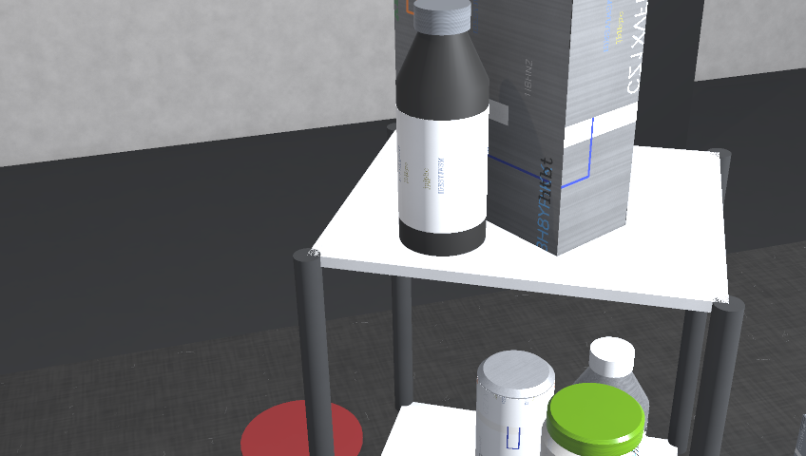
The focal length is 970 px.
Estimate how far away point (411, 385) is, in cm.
83.5
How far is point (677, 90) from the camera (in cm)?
295.7
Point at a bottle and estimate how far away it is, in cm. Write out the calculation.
Pixel: (442, 134)
Opposite edges: (396, 128), (488, 128)
Apparent size = 488 - 396 = 92 px
Physical size ≈ 5.0 cm
Depth = focal length * physical size / apparent size = 970 * 5.0 / 92 = 52.7 cm
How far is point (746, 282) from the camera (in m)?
1.025
